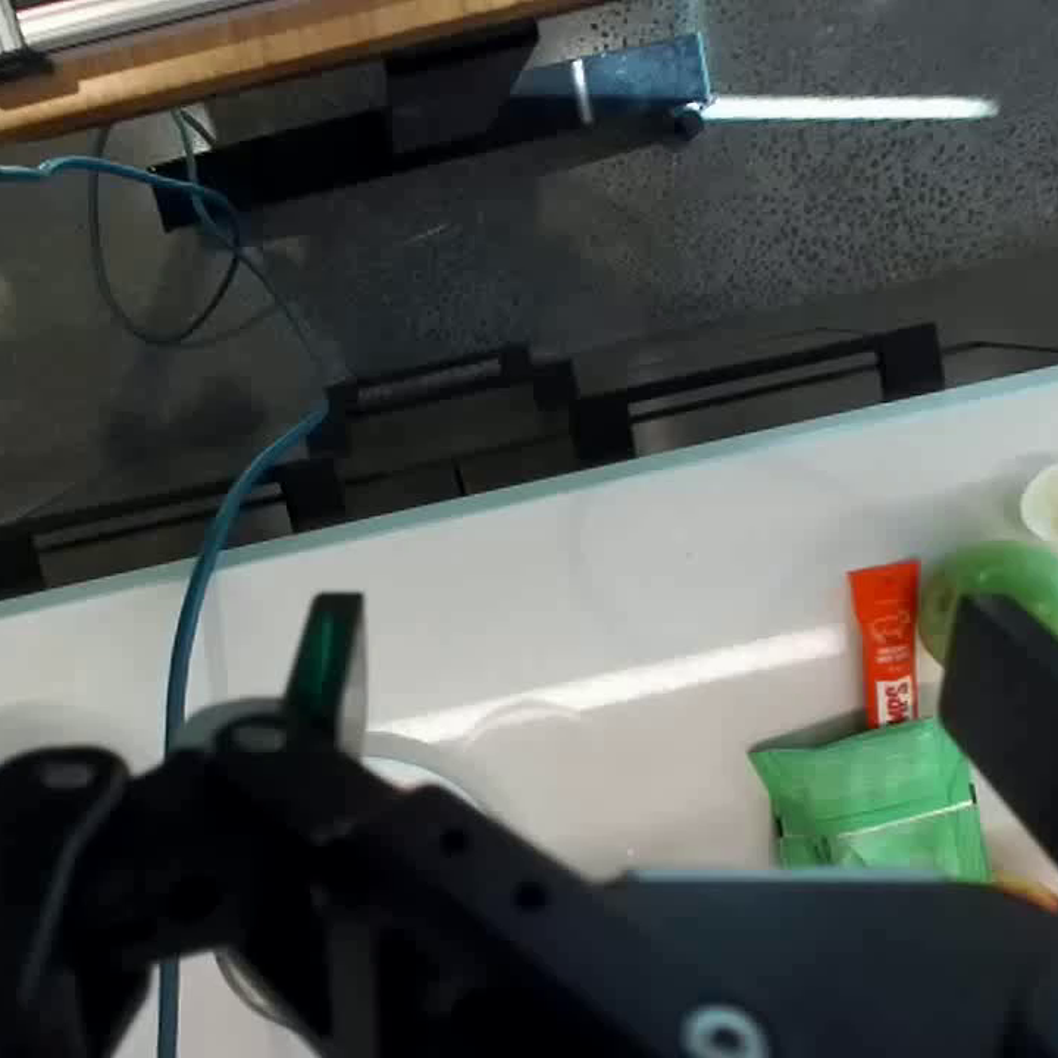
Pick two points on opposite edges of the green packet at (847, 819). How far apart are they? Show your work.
Real span ≈ 9.5 cm
Endpoints: (777, 832), (974, 796)
Span in pixels = √((974 − 777)² + (832 − 796)²) = 200 px
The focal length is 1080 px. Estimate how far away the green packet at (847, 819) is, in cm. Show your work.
Depth = focal length × real span / span in pixels = 1080 × 9.5 / 200 = 51.3 cm
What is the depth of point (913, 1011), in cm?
8.2
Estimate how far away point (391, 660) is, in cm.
53.1
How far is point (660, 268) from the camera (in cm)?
132.0
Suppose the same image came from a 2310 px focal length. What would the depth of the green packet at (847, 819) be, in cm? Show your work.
Depth = focal length × real span / span in pixels = 2310 × 9.5 / 200 = 109.7 cm
